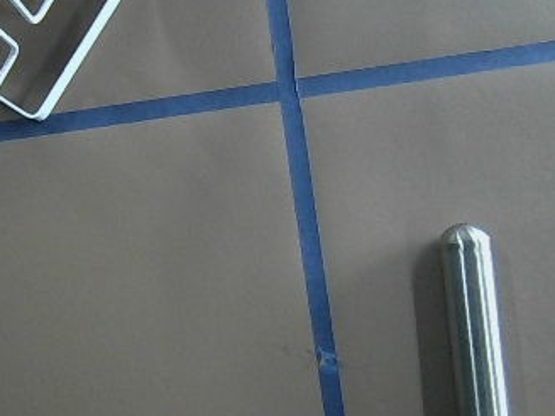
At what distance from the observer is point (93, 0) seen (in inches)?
14.98

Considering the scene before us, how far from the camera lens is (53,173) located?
38.0cm

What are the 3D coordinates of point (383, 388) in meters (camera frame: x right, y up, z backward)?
(0.051, -0.088, -0.389)

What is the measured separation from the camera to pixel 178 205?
38.4cm

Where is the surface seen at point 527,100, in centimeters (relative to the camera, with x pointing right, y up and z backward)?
(12.1, 5.2, -39.4)

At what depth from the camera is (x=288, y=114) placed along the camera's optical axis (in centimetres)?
38.7

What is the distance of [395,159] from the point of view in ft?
1.28

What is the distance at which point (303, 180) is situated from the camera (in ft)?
1.27

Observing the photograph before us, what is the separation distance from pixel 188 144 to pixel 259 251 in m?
0.06

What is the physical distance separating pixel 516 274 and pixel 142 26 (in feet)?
0.72

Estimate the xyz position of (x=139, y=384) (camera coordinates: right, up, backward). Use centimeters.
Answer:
(-6.8, -8.7, -38.2)

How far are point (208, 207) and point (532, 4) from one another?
18.5 centimetres

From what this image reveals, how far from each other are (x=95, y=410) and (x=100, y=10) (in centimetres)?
19.6

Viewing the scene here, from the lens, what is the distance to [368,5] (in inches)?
15.33

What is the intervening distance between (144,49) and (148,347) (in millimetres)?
146

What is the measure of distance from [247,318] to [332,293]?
4.3 cm

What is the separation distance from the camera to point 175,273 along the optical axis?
38.4 centimetres

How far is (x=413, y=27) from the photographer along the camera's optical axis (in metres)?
0.39
